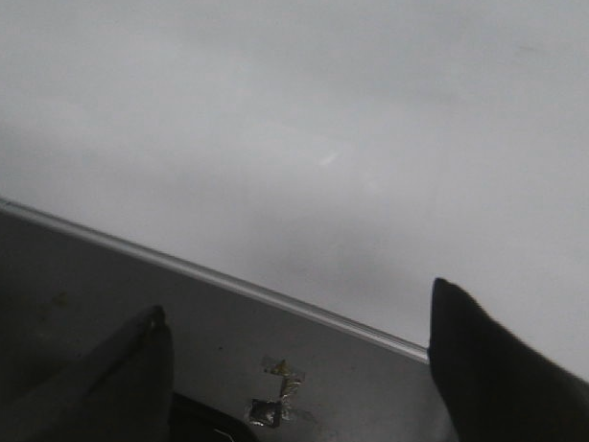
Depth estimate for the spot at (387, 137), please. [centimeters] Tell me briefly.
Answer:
Around 28.5 cm.
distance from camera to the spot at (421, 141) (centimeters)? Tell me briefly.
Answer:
About 27.9 cm from the camera.
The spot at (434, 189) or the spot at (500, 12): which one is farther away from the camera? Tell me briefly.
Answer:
The spot at (434, 189) is farther.
